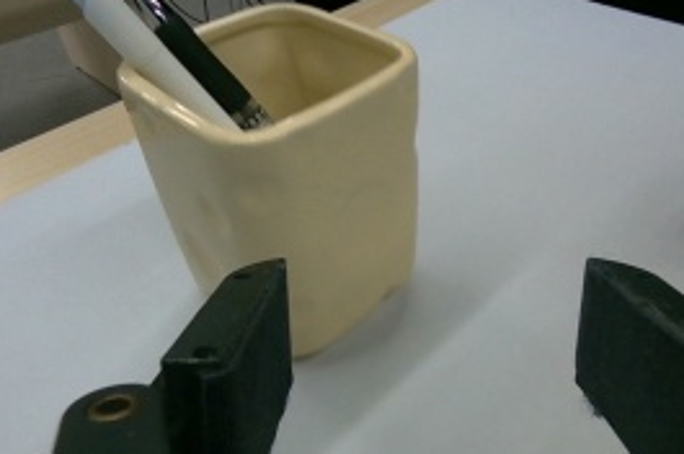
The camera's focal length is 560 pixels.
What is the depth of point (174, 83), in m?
0.189
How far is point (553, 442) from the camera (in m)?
0.209
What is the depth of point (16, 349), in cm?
24.5
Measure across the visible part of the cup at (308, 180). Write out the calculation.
Physical span ≈ 13.1 cm
Opposite edges: (241, 10), (363, 317)
Apparent span = √((363 − 241)² + (317 − 10)²) = 330 px
